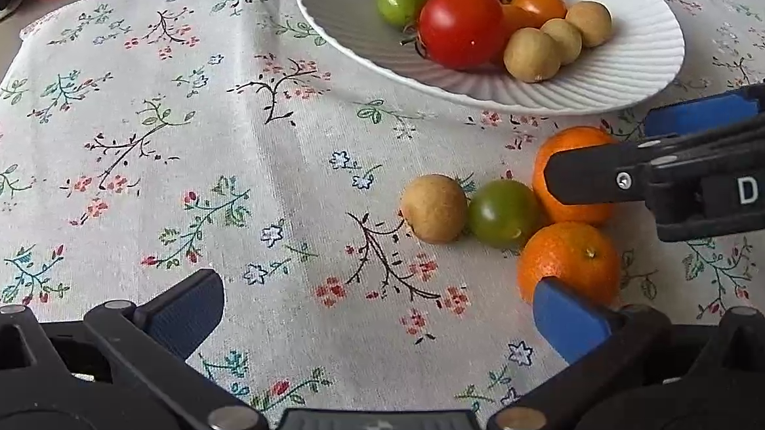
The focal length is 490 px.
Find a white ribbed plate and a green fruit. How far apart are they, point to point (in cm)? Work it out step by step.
White ribbed plate: pixel (617, 75), depth ~ 20.9 cm
Green fruit: pixel (504, 214), depth ~ 17.0 cm
Difference in the image plane ~ 9.1 cm
Depth difference = 20.9 - 17.0 = 3.9 cm
Distance = sqrt(difference in the image plane**2 + depth difference**2) = sqrt(9.1**2 + 3.9**2) = 9.9 cm
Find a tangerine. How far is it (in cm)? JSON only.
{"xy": [573, 253], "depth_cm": 14.8}
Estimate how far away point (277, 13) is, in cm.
28.9
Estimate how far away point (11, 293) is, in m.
0.158
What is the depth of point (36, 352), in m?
0.066
